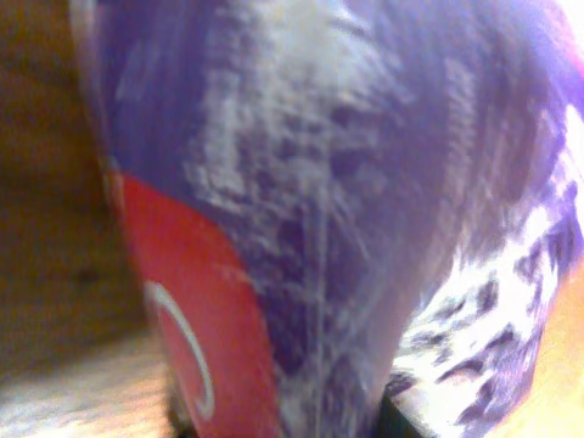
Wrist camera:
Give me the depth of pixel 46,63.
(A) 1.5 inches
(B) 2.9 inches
(B)
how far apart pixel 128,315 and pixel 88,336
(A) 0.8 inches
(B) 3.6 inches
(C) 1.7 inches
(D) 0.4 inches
(D)
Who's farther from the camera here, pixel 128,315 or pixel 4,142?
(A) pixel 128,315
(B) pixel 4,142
(A)
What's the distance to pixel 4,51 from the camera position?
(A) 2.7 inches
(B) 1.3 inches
(A)
